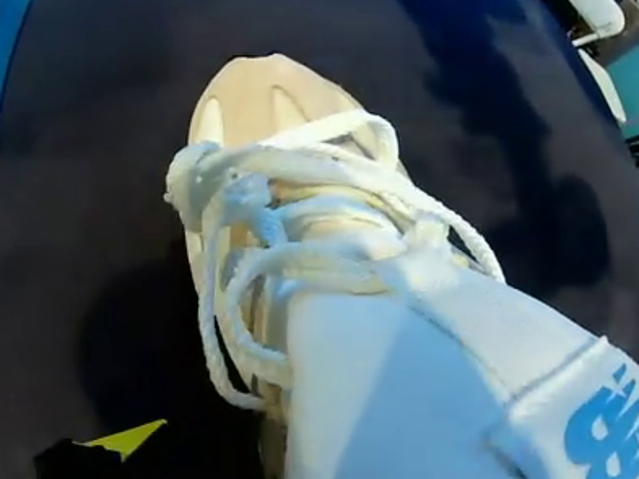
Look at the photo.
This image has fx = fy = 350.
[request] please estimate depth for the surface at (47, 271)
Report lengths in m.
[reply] roughly 0.149 m
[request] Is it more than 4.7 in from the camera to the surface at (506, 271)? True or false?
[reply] true
